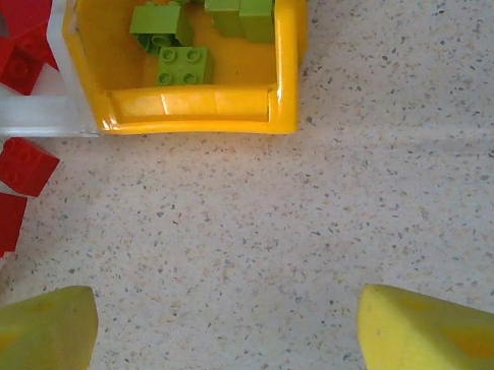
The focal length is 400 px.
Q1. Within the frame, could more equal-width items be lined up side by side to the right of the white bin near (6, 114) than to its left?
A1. yes

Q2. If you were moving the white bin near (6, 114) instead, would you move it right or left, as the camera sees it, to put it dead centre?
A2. right

